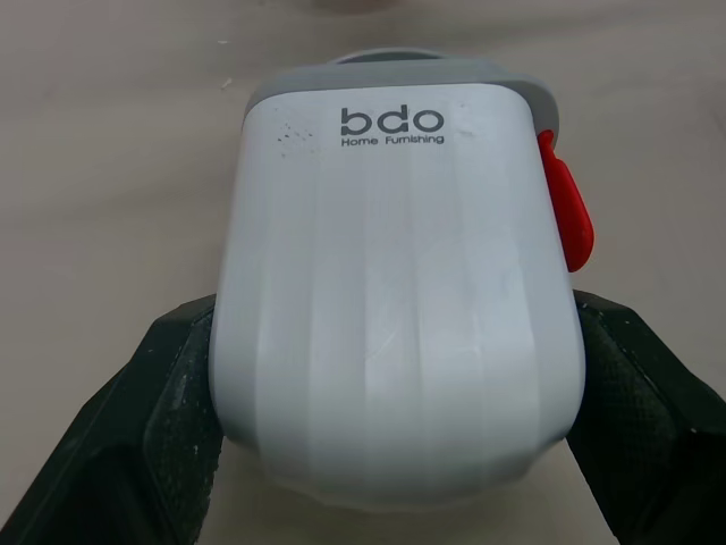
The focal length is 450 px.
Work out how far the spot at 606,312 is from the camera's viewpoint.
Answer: Looks like 7.5 cm.
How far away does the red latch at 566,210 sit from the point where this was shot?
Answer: Approximately 9.2 cm.
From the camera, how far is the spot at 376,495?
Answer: Maybe 6.2 cm.
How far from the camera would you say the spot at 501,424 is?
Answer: It's 6.0 cm away.
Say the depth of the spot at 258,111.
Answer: Looks like 9.1 cm.
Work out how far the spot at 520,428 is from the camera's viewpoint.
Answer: 6.1 cm.
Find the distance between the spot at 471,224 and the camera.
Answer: Roughly 7.4 cm from the viewpoint.
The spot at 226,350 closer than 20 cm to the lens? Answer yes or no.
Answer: Yes
